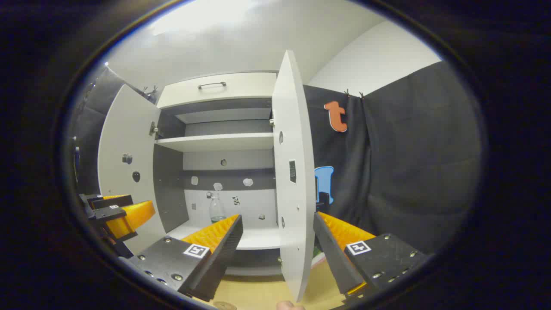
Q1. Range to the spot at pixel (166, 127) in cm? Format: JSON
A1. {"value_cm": 45.3}

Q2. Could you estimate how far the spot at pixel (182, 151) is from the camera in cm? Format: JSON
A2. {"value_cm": 60.2}

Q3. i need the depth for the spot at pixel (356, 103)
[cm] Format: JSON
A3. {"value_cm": 91.3}

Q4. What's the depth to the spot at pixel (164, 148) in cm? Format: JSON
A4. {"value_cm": 45.9}

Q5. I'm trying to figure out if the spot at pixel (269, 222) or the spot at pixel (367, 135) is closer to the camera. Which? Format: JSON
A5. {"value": "spot at pixel (269, 222)"}

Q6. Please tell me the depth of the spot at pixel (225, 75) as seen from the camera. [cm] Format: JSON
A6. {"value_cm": 43.3}

